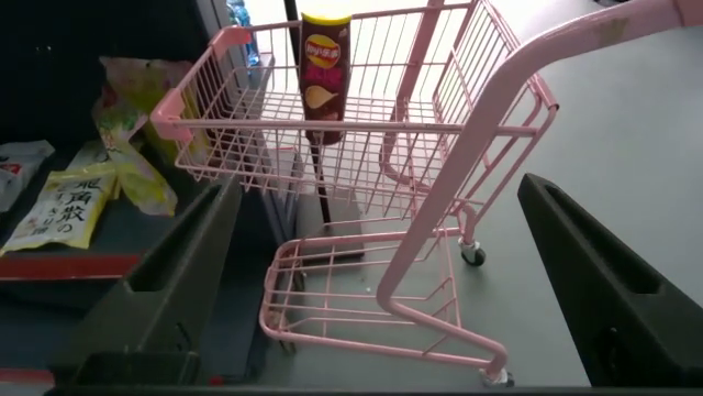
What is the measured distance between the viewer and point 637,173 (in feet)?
4.59

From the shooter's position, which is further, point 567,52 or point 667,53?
point 667,53

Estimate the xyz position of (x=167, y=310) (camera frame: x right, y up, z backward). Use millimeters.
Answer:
(-38, -24, -75)

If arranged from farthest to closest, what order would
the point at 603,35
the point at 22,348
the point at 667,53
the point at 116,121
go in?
the point at 667,53 > the point at 22,348 > the point at 116,121 > the point at 603,35

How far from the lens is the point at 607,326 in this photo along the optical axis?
8.1 centimetres

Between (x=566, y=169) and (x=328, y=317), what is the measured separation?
1.10m

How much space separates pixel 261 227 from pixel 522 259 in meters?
0.84

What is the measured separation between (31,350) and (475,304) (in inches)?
46.29

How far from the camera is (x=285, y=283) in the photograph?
1011 millimetres

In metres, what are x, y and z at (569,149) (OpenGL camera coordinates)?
(0.924, 0.200, -1.505)

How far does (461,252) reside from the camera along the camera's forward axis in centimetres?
117.7

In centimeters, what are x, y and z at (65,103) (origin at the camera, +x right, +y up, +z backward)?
(-54.9, 18.0, -69.7)

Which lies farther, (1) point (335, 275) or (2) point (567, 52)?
(1) point (335, 275)

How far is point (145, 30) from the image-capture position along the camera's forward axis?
57.8 cm

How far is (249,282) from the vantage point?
95.8 centimetres

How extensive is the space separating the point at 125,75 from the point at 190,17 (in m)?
0.15

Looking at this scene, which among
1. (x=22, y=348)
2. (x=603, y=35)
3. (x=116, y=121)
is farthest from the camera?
(x=22, y=348)

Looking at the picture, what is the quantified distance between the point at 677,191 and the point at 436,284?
1.01 meters

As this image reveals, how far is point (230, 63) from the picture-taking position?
2.182 feet

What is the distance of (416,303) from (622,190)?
0.93m

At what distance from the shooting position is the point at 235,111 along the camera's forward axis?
2.189 ft

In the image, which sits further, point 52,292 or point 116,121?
point 52,292

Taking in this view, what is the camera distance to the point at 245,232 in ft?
3.22
